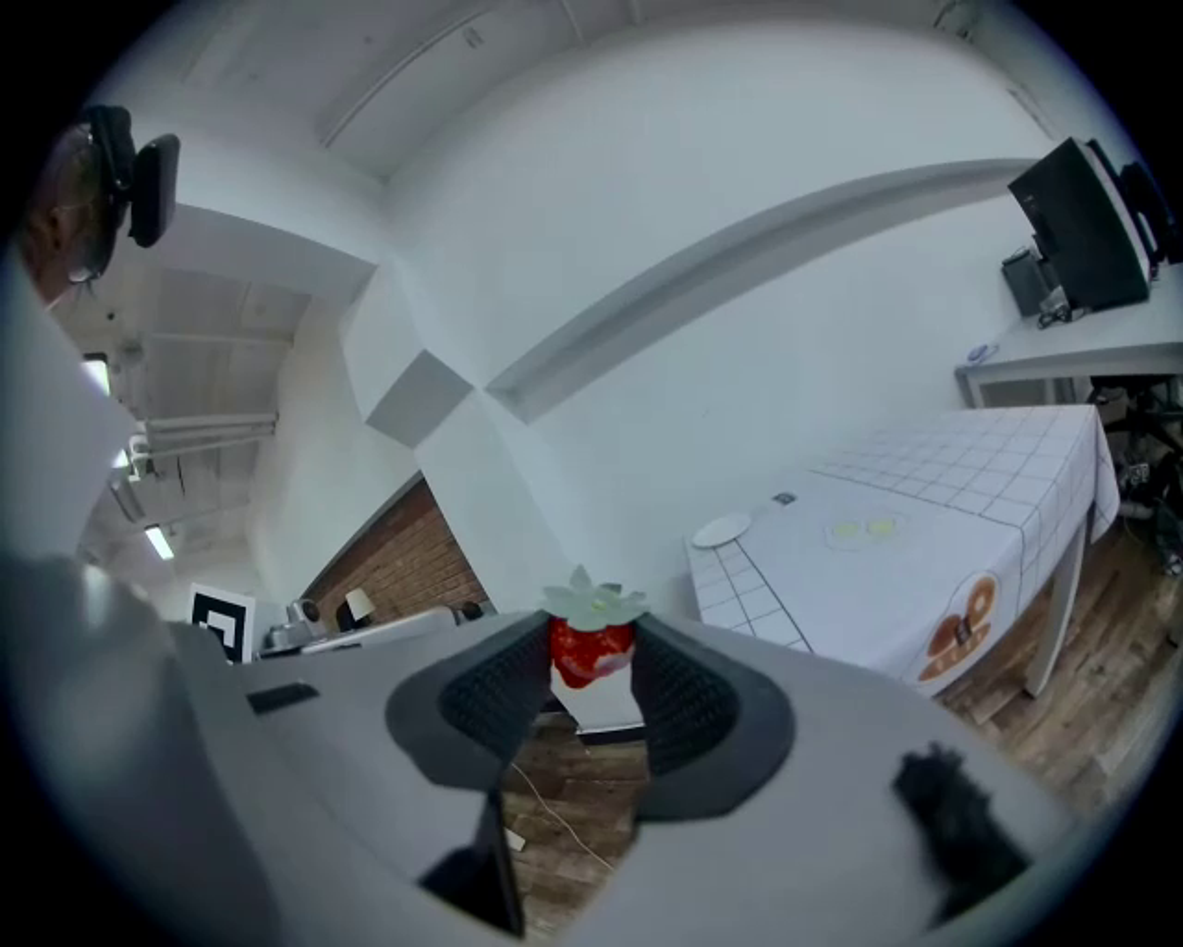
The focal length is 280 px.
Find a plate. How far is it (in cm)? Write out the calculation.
Pixel: (719, 531)
Endpoints: (691, 544), (751, 518)
Apparent span = √((751 - 691)² + (544 - 518)²) = 65 px
True span ≈ 16.1 cm
Distance from the camera = focal length × true span / apparent span = 280 × 16.1 / 65 = 69.4 cm
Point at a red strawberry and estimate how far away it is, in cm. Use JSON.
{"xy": [596, 651], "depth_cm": 9.4}
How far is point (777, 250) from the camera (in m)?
0.67
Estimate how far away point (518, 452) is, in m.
0.89
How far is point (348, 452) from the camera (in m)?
1.24
